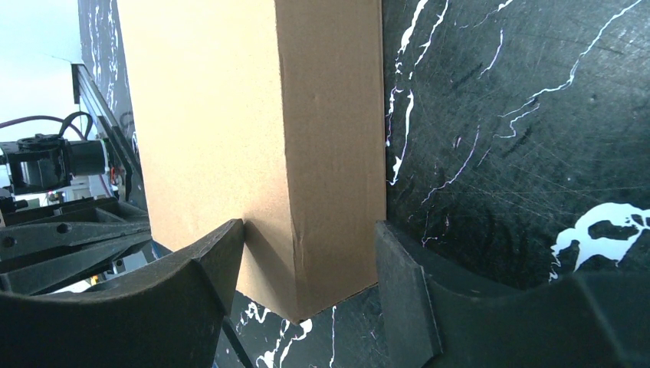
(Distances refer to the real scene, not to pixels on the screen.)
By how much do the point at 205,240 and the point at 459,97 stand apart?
0.110m

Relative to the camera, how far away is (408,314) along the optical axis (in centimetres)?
9.1

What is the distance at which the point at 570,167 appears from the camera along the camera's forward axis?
10.9cm

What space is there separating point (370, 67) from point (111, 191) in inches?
25.09

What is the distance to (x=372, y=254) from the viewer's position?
6.05 inches

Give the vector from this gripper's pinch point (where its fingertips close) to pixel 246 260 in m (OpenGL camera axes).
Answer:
(-0.028, -0.015, -0.001)

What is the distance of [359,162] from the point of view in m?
0.145

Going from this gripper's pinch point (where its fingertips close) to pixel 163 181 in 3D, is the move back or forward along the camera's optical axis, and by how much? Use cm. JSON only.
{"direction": "forward", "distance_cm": 6.5}

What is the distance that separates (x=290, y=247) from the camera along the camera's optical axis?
4.95 inches

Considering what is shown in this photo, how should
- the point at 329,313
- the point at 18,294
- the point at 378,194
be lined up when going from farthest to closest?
the point at 18,294 → the point at 329,313 → the point at 378,194

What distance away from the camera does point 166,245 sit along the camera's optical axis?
22.8 cm

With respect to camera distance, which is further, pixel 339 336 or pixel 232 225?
pixel 339 336

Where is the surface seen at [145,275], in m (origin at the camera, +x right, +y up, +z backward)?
(-0.045, -0.022, -0.083)

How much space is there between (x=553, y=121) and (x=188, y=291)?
0.124 meters

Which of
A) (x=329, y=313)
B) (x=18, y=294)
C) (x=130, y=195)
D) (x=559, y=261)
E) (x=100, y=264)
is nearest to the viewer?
(x=559, y=261)

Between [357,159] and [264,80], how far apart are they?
0.050m

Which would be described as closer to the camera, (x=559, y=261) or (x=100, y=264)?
(x=559, y=261)

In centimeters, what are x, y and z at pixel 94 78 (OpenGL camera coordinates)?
(-43.8, 20.6, -62.3)

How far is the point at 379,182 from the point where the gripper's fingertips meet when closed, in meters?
0.039

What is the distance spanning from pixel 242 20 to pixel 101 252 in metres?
0.246

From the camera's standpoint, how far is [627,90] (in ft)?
0.315

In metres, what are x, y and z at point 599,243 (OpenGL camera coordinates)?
(0.088, -0.018, -0.106)

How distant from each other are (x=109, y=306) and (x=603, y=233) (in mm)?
134

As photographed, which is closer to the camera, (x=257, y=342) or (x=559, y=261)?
(x=559, y=261)

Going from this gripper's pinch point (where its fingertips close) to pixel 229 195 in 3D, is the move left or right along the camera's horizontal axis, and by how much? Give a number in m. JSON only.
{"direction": "left", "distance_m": 0.036}

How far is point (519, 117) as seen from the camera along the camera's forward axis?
4.62 inches

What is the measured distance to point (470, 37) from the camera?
0.411 ft
